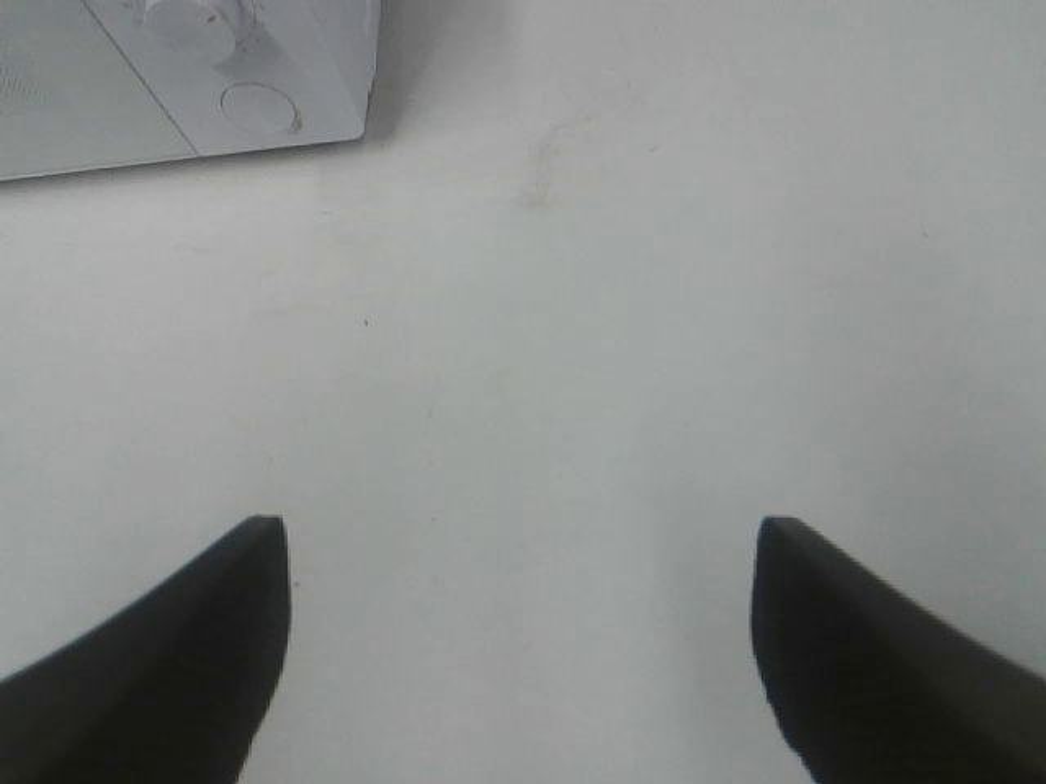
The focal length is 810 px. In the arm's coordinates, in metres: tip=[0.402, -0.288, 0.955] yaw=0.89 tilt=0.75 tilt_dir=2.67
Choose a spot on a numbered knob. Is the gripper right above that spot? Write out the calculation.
Numbered knob: at (201, 28)
Where the gripper would land: (614, 637)
Gap right in the image: about -0.156 m
Gap up in the image: about 0.242 m
Image right, in the arm's axes = (cos(yaw), sin(yaw)) = (cos(0.89), sin(0.89)) = (0.629, 0.777)
Image up, in the arm's axes = (-sin(yaw), cos(yaw)) = (-0.777, 0.629)
Move = gap right * image right + gap up * image up = -0.156 * (0.629, 0.777) + 0.242 * (-0.777, 0.629) = (-0.286, 0.031) m
New position = tip + move = (0.402, -0.288) + (-0.286, 0.031) = (0.116, -0.257) m
Length of the move = sqrt((-0.286)^2 + 0.031^2) = 0.288 m
Lined up (within 0.02 m)? 0.288 >= 0.02, so no
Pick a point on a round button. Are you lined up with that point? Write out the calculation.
Round button: at (259, 110)
Where the gripper would land: (614, 637)
Gap right in the image: about -0.165 m
Gap up in the image: about 0.253 m
Image right, in the arm's axes = (cos(yaw), sin(yaw)) = (cos(0.89), sin(0.89)) = (0.629, 0.777)
Image up, in the arm's axes = (-sin(yaw), cos(yaw)) = (-0.777, 0.629)
Move = gap right * image right + gap up * image up = -0.165 * (0.629, 0.777) + 0.253 * (-0.777, 0.629) = (-0.300, 0.031) m
New position = tip + move = (0.402, -0.288) + (-0.300, 0.031) = (0.102, -0.257) m
Length of the move = sqrt((-0.300)^2 + 0.031^2) = 0.302 m
Lined up (within 0.02 m)? 0.302 >= 0.02, so no
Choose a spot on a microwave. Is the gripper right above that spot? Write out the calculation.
Microwave: at (110, 82)
Where the gripper would land: (614, 637)
Gap right in the image: about -0.226 m
Gap up in the image: about 0.253 m
Image right, in the arm's axes = (cos(yaw), sin(yaw)) = (cos(0.89), sin(0.89)) = (0.629, 0.777)
Image up, in the arm's axes = (-sin(yaw), cos(yaw)) = (-0.777, 0.629)
Move = gap right * image right + gap up * image up = -0.226 * (0.629, 0.777) + 0.253 * (-0.777, 0.629) = (-0.339, -0.016) m
New position = tip + move = (0.402, -0.288) + (-0.339, -0.016) = (0.063, -0.304) m
Length of the move = sqrt((-0.339)^2 + (-0.016)^2) = 0.339 m
Lined up (within 0.02 m)? 0.339 >= 0.02, so no
